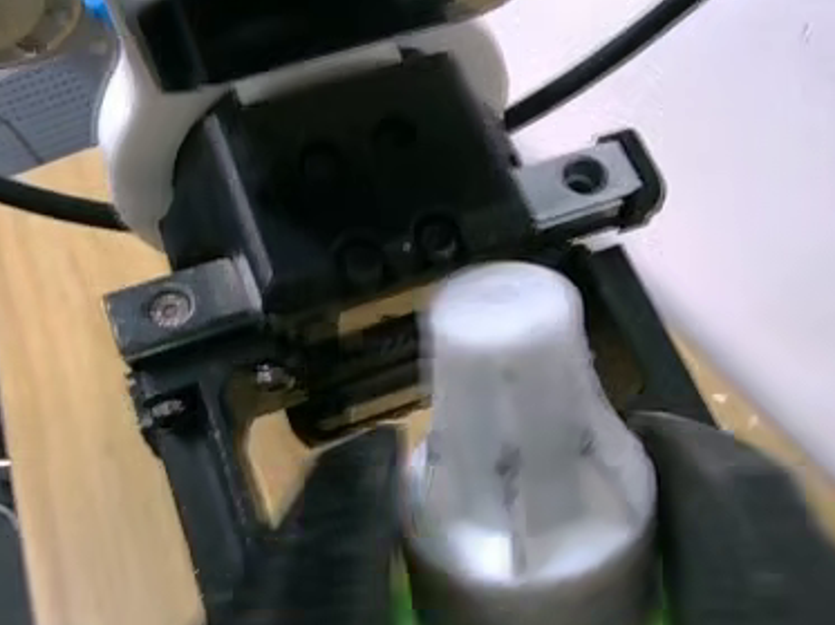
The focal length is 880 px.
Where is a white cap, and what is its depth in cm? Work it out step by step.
Location: (529, 480)
Edge pixels: (408, 483), (654, 483)
Span in the image = 654 − 408 = 246 px
True span ≈ 2.4 cm
Depth = focal length × true span ÷ span in the image = 880 × 2.4 ÷ 246 = 8.6 cm
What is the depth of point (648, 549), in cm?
8.3
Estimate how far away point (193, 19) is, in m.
0.082
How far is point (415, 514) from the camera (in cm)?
8.6
